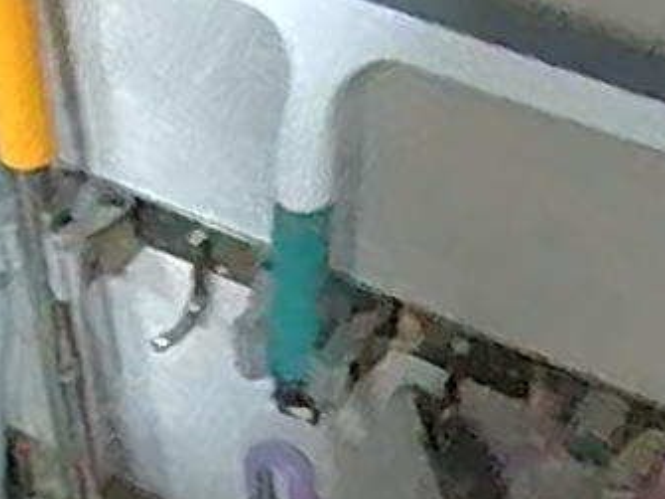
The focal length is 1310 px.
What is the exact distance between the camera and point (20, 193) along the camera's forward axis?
1.593ft

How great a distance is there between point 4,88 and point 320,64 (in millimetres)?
129

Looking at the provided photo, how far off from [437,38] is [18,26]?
0.150 m

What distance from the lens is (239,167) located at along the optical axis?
485 millimetres

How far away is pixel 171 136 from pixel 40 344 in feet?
0.411

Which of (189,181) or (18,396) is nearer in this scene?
(189,181)

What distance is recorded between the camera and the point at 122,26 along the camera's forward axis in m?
0.456

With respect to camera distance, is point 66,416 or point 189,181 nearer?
point 189,181

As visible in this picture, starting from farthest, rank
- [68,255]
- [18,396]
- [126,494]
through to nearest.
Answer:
[126,494], [18,396], [68,255]

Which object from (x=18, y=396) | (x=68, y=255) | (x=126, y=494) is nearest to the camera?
(x=68, y=255)

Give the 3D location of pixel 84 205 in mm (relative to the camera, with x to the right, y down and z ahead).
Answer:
(-98, -17, 516)

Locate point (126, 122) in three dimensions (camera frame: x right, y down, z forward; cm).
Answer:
(-7.7, -4.8, 48.9)

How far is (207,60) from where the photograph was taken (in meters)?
0.459

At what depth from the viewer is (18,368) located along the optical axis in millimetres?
567

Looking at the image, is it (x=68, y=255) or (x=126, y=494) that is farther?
(x=126, y=494)

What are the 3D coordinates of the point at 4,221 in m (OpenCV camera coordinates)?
(-0.124, -0.011, 0.497)

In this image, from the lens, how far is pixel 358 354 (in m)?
0.485

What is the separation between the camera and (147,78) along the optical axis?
1.546ft

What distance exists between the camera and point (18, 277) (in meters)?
0.526

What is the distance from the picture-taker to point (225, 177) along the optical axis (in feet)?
1.607

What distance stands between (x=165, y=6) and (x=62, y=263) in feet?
0.366

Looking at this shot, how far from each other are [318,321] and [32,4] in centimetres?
15.0

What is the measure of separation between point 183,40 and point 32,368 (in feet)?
0.601
